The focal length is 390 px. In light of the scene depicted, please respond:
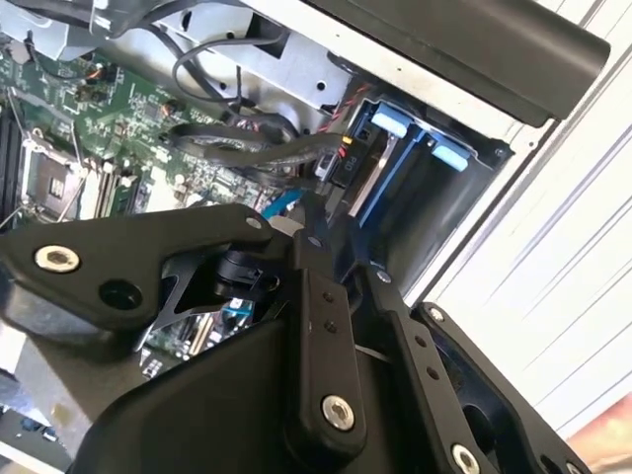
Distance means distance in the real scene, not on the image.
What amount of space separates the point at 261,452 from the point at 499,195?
0.489 feet

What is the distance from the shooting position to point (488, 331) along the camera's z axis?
38.3 centimetres

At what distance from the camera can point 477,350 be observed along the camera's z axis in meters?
0.11

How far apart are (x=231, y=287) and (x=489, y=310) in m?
0.33

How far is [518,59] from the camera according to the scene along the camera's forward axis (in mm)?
146

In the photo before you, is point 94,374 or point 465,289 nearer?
point 94,374

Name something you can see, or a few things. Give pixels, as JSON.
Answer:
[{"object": "dark cable connector", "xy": [344, 171]}]

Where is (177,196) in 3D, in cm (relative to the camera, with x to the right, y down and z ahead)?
(-12.9, -3.7, 36.8)

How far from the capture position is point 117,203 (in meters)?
0.36

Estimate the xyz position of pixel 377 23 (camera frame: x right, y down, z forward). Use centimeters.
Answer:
(2.5, -8.2, 15.1)

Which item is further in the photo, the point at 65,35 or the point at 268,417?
the point at 65,35

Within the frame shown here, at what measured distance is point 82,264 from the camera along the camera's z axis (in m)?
0.07

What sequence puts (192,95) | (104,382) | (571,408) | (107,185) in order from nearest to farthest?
(104,382) < (192,95) < (107,185) < (571,408)

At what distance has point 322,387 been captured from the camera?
6.8cm

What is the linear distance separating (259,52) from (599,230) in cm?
30.4

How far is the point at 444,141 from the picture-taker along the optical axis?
17.6 centimetres

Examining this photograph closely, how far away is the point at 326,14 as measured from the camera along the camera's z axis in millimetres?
154
